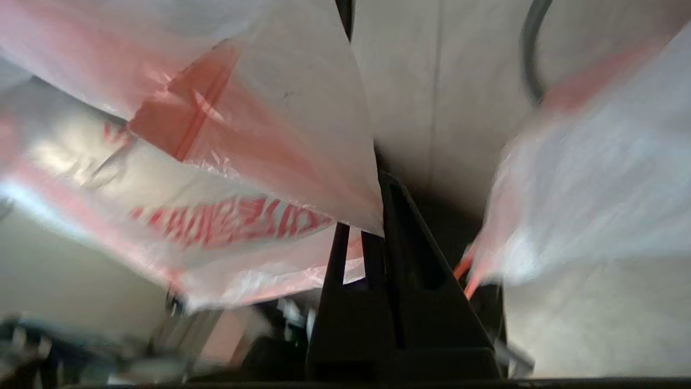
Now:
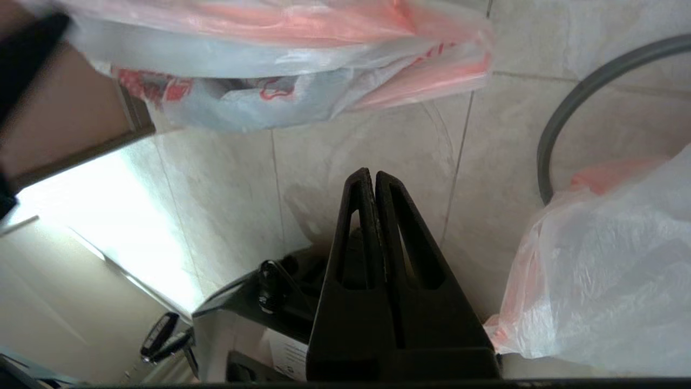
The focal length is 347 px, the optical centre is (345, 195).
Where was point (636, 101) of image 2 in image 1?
out of view
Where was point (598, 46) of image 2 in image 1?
out of view
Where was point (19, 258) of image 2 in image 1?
[46, 233]
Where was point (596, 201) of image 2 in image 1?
[568, 128]
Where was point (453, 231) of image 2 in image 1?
[443, 139]
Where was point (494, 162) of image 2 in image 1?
[475, 63]
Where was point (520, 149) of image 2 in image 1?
[501, 44]
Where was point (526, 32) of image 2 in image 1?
out of view
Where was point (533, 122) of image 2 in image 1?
[512, 10]
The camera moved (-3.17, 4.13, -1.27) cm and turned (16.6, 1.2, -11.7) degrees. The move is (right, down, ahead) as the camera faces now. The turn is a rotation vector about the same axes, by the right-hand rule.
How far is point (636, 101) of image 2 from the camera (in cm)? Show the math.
Same point in image 1: out of view, so can't triangulate
Estimated depth ≈ 34.6 cm
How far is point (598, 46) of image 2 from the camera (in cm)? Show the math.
Same point in image 1: out of view, so can't triangulate
Estimated depth ≈ 33.9 cm
